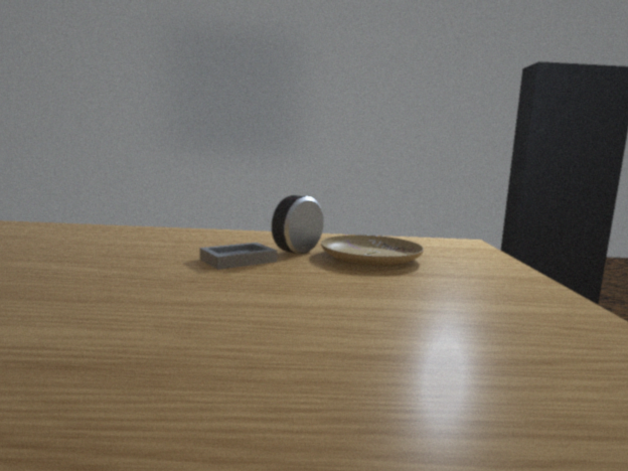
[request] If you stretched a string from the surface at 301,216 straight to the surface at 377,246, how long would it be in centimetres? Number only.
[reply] 14.6
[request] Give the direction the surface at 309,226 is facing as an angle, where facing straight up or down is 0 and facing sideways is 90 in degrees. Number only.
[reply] 90
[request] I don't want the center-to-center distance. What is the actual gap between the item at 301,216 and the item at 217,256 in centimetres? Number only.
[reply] 1.7
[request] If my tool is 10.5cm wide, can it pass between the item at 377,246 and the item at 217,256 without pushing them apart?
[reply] no
